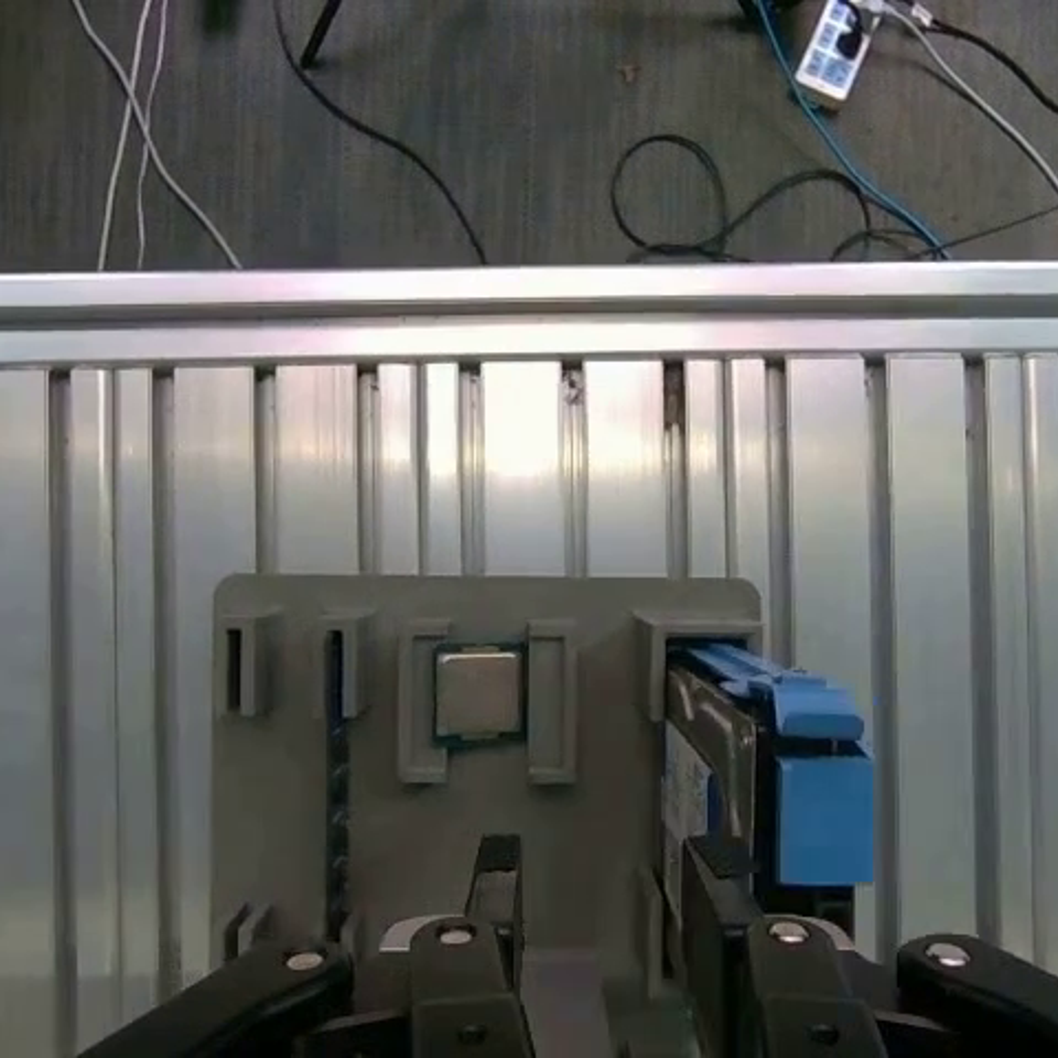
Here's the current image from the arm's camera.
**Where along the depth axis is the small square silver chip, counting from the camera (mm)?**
321

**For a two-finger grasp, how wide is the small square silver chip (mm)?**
31

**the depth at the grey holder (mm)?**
328

